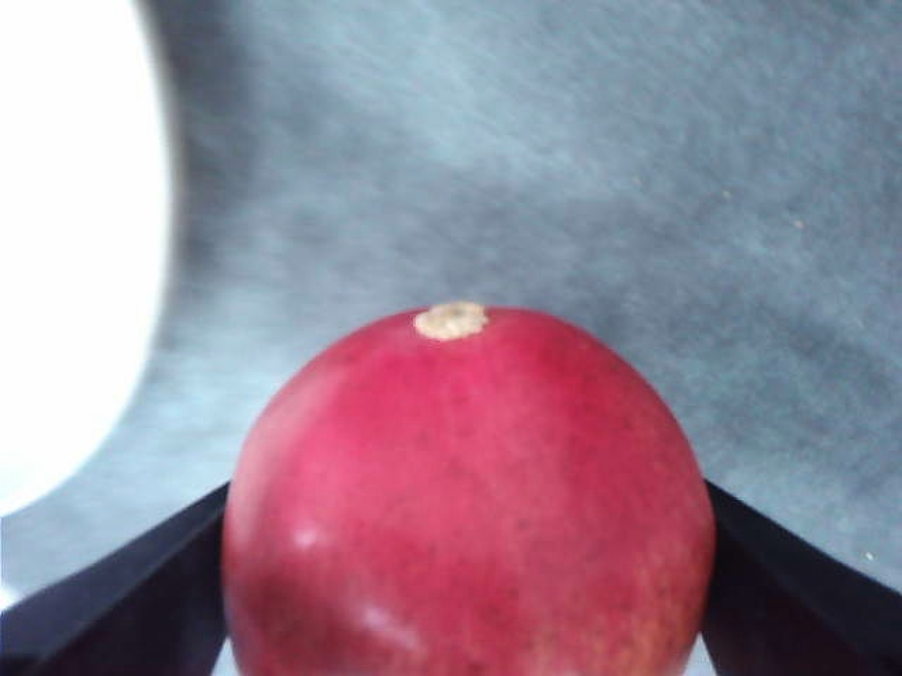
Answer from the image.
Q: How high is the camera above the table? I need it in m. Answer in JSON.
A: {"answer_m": 0.145}
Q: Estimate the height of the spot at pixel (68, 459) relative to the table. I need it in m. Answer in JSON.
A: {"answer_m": 0.020}
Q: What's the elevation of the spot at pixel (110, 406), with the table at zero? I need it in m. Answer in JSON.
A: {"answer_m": 0.018}
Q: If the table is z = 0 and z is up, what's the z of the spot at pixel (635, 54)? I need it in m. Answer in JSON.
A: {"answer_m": 0.000}
